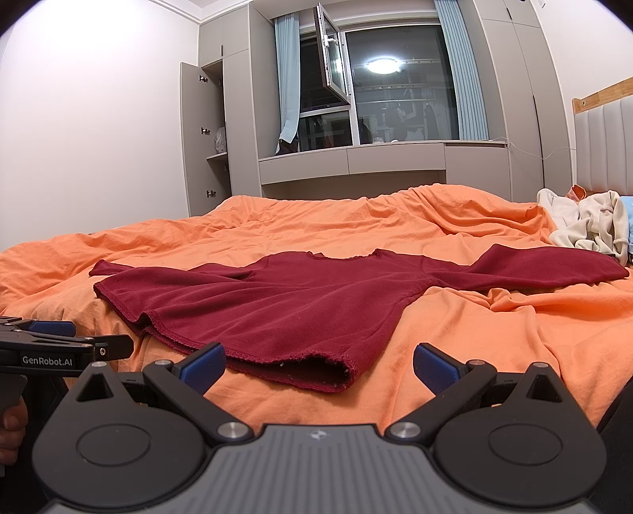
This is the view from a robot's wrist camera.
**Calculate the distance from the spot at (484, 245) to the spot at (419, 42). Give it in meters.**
2.79

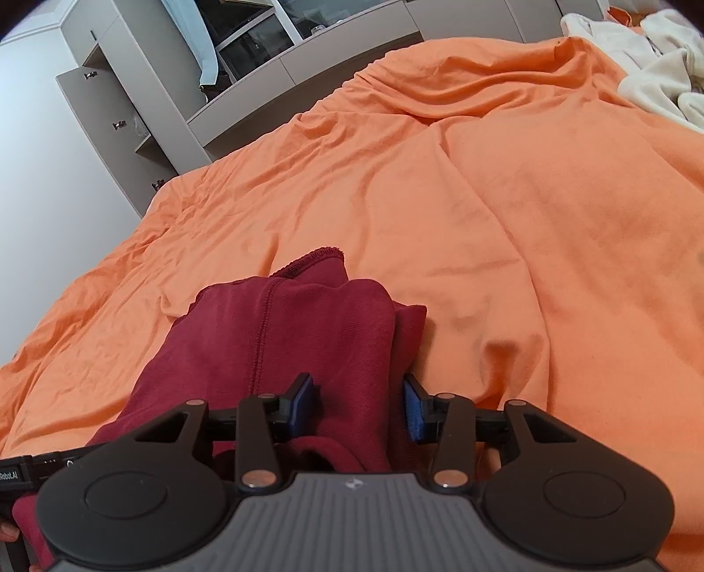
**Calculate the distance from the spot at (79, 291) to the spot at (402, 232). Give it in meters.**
1.02

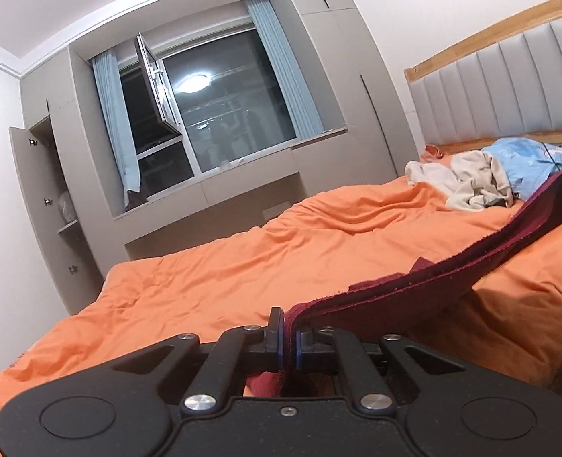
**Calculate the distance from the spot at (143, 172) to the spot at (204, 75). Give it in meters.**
1.14

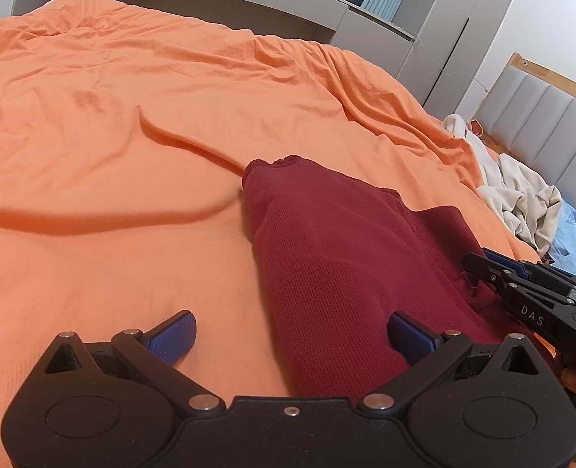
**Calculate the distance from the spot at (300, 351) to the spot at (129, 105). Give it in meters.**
0.36

